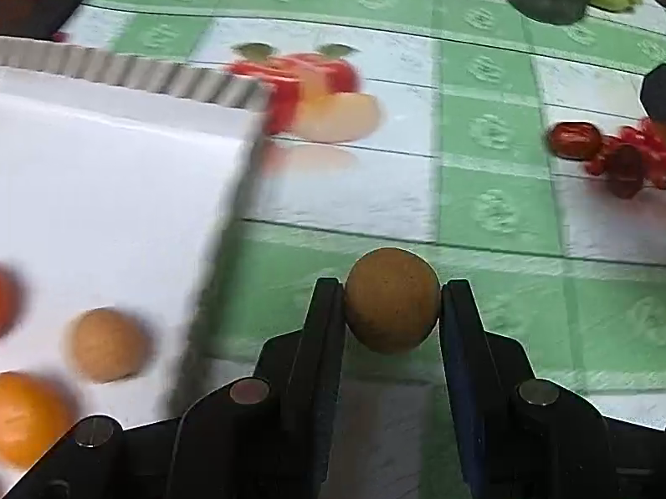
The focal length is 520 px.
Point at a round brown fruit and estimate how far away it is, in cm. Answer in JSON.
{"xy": [392, 310], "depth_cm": 11.2}
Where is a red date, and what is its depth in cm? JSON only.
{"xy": [574, 139], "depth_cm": 24.5}
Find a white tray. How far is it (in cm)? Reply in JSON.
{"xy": [62, 164], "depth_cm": 20.4}
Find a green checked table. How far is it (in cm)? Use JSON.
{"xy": [480, 214], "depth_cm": 22.3}
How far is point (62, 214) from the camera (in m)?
0.189
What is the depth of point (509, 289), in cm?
20.1
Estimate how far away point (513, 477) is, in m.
0.067
